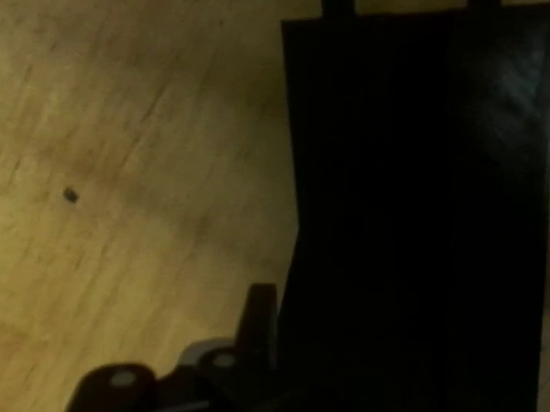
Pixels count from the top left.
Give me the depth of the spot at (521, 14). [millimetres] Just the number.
129
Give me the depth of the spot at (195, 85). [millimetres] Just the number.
167
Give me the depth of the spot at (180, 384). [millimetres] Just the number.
114
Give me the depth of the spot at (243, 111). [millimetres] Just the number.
167
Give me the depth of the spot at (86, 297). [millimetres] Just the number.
191
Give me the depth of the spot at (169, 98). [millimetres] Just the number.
168
